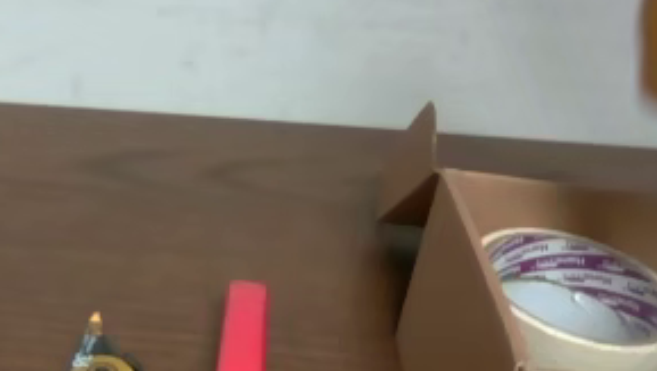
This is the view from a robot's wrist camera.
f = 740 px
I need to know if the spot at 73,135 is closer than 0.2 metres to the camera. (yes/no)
No.

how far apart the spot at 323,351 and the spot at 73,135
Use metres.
0.283 metres.

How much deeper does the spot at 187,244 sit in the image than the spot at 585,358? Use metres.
0.147 metres.

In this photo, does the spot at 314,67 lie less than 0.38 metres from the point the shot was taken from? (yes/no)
No.

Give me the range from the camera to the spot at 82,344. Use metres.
0.325 metres.

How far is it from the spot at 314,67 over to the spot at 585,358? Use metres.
0.370 metres.

